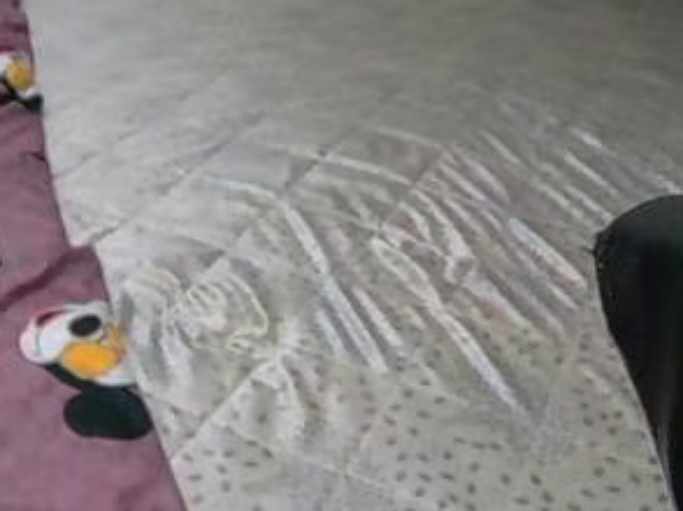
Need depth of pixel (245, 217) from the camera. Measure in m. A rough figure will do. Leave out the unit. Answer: 0.85
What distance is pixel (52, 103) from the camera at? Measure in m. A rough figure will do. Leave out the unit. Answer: 0.99
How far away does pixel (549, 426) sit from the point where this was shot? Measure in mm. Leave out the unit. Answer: 673
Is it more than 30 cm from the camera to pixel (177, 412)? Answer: Yes.
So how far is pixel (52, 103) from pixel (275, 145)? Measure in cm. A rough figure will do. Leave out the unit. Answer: 25
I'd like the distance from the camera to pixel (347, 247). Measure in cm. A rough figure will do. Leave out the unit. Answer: 83
